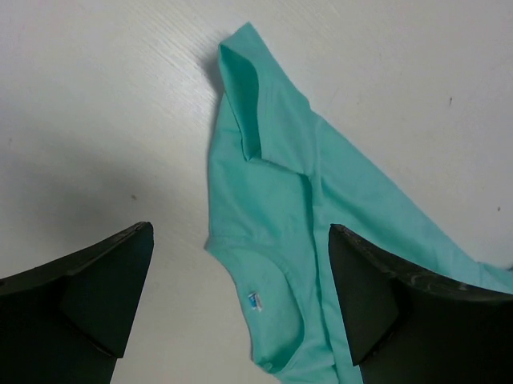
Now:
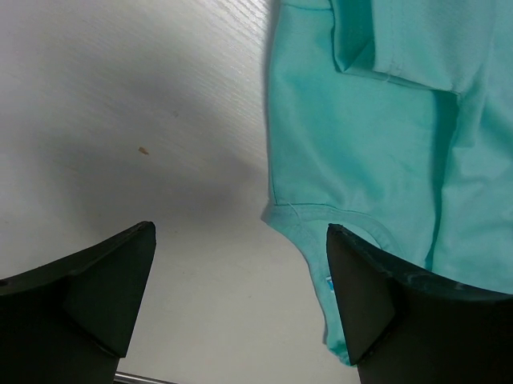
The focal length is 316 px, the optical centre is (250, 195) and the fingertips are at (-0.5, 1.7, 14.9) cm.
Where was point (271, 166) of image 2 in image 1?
[210, 211]
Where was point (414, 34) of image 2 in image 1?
[280, 144]
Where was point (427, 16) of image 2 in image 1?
[285, 136]
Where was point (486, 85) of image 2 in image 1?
[319, 171]
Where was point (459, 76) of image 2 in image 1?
[306, 166]
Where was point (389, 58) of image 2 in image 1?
[268, 153]
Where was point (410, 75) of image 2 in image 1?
[280, 163]
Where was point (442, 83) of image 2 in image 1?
[298, 169]
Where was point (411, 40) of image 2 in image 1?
[279, 146]
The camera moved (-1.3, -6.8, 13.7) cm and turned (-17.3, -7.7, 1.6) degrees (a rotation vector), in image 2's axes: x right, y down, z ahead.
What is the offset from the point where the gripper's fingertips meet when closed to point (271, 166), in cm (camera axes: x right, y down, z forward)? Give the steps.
In image 1: (210, 211)
Lens distortion: small
Without the rotation = (210, 211) rotated by (17.3, 7.7, -1.6) degrees = (252, 115)
Parallax in y = 115 - 166 = -51 px
Pixels from centre = 115 - 195 = -80 px
Depth = (focal length × move down - pixels from centre × move ahead) / parallax = (316 × (-6.8) - (-80) × 13.7) / (-51) = (-2148.8 - (-1096)) / (-51) = -1052.8 / (-51) = 20.6 cm
Right of the camera = (x - centre x) × depth / focal length = (271 - 250) × 20.6 / 316 = 1.4 cm
Down from the camera = (y - centre y) × depth / focal length = (166 - 195) × 20.6 / 316 = -1.9 cm
Offset = (right, down, depth) - fingertips = (1.4, -1.9, 20.6) - (-0.5, 1.7, 14.9) = (1.9, -3.6, 5.7) cm
Is that point where the fingertips would close? no
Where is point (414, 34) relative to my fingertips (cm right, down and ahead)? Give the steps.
In image 1: (280, 144)
Lens distortion: small
Without the rotation = (280, 144) rotated by (17.3, 7.7, -1.6) degrees = (326, 33)
Parallax in x = 326 - 414 = -88 px
Pixels from centre = 326 - 250 = 76 px
Depth = (focal length × move right - pixels from centre × move ahead) / parallax = (316 × (-1.3) - 76 × 13.7) / (-88) = (-410.8 - 1041.2) / (-88) = -1452 / (-88) = 16.5 cm
Right of the camera ≈ 8.7 cm
Down from the camera ≈ -8.5 cm
Offset = (right, down, depth) - fingertips = (8.7, -8.5, 16.5) - (-0.5, 1.7, 14.9) = (9.2, -10.2, 1.6) cm
Is that point where the fingertips would close? no
